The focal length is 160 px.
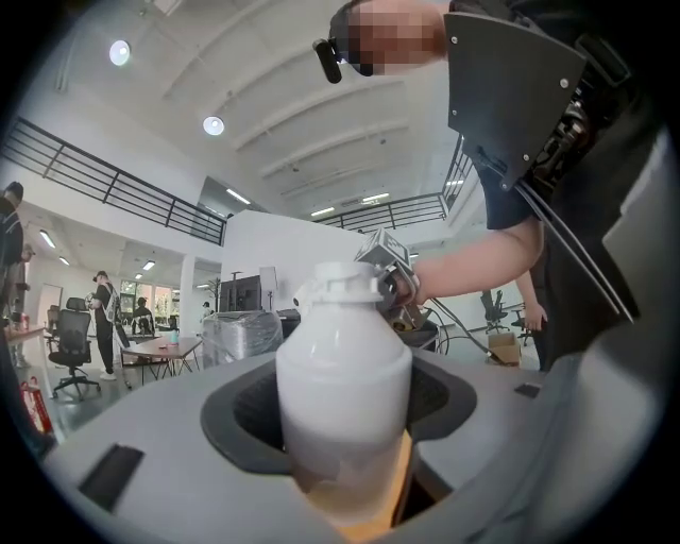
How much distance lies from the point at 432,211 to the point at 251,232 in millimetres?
6719

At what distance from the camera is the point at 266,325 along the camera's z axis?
1762mm

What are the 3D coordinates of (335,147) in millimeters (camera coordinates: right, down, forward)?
(-197, -5511, 6212)

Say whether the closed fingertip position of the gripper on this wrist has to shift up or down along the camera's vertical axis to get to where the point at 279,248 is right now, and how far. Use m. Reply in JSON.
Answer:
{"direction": "up", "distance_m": 0.652}

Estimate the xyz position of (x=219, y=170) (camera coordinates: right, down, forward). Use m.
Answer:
(-5.182, -4.251, 5.291)

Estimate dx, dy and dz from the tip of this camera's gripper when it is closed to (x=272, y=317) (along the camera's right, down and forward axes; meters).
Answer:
(-0.859, 0.562, 1.789)

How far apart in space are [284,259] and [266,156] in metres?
5.779

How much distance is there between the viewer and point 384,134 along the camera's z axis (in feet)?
18.151

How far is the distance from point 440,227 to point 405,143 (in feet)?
14.366

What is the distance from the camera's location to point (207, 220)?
5.086 m

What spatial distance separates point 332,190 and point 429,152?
18.649 feet

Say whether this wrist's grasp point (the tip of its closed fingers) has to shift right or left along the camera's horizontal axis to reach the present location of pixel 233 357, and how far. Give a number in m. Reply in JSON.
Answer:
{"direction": "left", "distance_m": 1.154}

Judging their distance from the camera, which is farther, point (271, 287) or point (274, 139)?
point (274, 139)

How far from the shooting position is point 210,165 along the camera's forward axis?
487.6 cm

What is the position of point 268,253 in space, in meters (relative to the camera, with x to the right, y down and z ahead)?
(-2.132, -0.462, 4.539)

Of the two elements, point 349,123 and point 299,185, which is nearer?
point 349,123

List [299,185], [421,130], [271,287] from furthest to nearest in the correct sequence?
[299,185] → [421,130] → [271,287]

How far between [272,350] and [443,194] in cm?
719.6

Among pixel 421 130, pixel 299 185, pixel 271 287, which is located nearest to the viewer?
pixel 271 287

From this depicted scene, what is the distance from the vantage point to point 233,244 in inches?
205.80

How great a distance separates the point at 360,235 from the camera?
372.4 cm

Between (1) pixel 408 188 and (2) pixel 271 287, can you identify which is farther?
(1) pixel 408 188

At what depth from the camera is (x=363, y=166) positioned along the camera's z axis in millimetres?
7339

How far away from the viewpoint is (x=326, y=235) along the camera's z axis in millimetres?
4006

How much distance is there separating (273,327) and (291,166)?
8031 mm

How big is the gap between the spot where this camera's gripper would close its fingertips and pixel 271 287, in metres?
3.911

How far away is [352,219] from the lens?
21.291 ft
